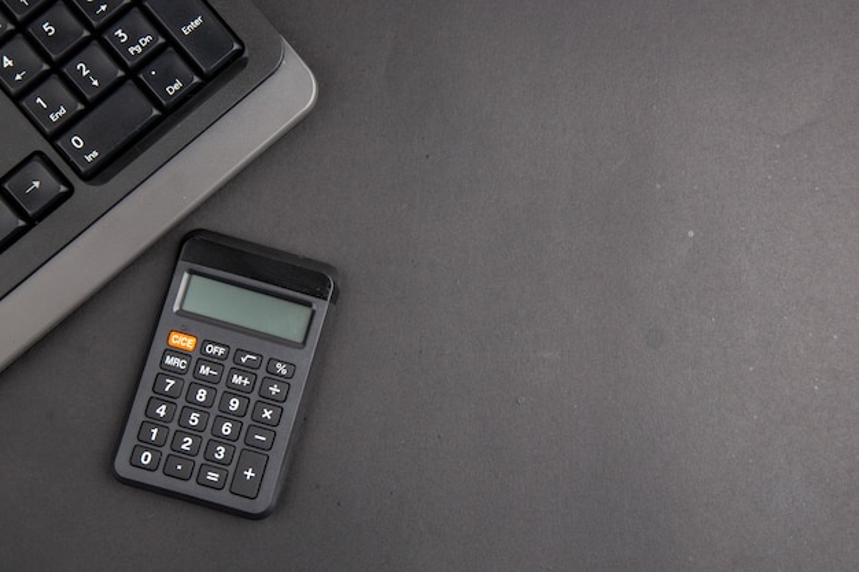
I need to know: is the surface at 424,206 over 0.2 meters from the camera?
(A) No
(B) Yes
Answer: B
